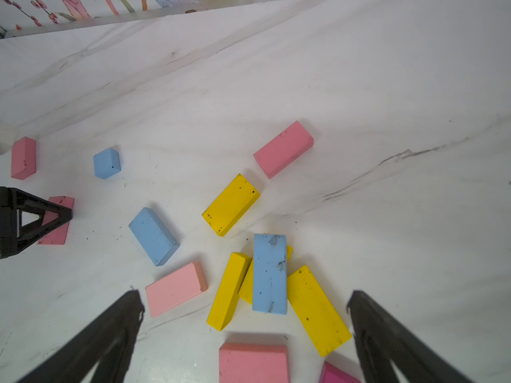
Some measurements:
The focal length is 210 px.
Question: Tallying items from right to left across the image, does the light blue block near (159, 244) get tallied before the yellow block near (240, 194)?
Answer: no

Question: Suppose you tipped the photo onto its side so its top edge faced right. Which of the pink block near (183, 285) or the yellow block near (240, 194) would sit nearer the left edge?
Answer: the pink block

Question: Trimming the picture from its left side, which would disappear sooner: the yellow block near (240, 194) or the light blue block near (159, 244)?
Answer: the light blue block

